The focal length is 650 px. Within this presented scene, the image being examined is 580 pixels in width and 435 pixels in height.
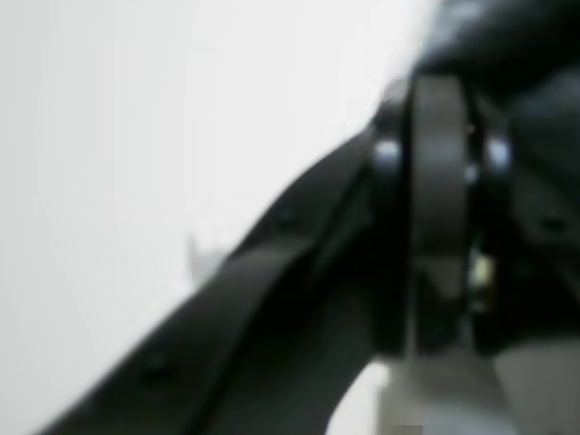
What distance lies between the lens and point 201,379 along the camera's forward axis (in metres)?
0.066

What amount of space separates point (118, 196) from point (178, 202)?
25 mm

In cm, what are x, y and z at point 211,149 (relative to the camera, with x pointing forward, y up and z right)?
(20.1, 2.0, -2.1)

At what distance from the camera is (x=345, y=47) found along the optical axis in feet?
0.555

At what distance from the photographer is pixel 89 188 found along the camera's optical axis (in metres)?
0.233

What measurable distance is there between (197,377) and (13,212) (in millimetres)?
210

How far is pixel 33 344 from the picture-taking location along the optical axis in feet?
0.857

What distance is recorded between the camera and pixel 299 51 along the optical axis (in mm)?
178

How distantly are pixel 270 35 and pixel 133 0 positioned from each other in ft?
0.172

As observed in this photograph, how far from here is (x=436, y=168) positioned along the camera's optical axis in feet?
0.305

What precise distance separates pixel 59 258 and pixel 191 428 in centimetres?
19.7

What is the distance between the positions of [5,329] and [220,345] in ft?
0.729

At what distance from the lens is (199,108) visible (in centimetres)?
20.1

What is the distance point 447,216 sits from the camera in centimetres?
9.3

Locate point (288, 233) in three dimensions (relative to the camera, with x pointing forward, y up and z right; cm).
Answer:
(8.9, -0.2, 0.0)

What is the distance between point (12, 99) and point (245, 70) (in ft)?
0.335

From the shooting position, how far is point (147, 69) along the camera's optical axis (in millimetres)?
211

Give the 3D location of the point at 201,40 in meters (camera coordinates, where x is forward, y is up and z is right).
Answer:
(0.197, 0.052, -0.024)
